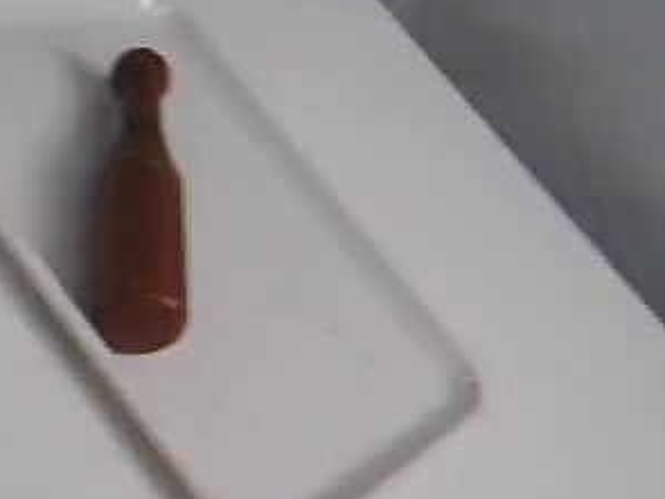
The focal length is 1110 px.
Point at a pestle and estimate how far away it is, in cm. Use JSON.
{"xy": [138, 231], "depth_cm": 36.6}
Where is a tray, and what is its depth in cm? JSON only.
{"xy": [366, 414], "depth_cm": 43.3}
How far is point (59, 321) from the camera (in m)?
0.36
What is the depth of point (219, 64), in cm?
52.3
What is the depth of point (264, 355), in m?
0.42
